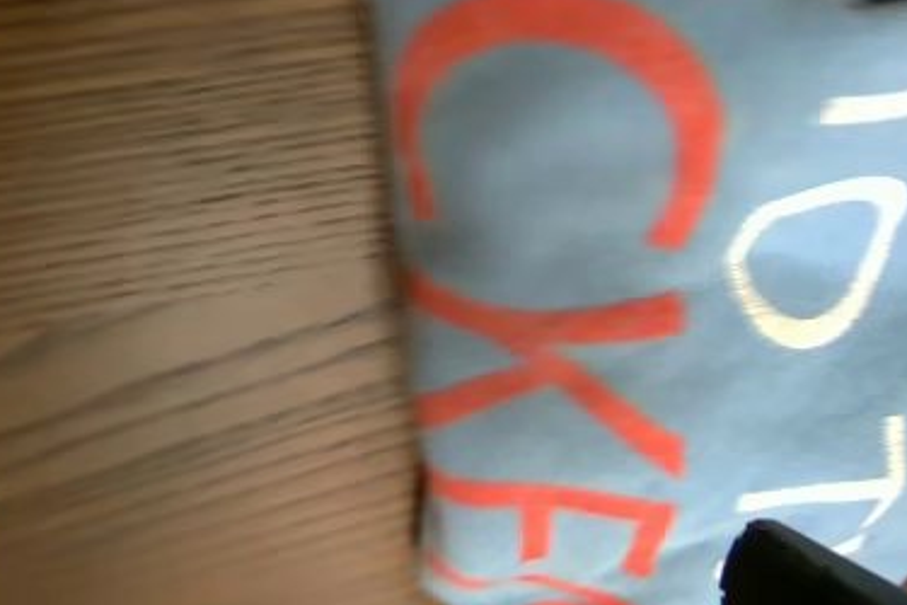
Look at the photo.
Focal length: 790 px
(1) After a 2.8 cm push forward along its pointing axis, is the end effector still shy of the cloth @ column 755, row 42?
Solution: yes
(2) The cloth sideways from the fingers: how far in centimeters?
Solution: right 5.5
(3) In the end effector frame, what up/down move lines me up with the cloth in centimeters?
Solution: up 5.3
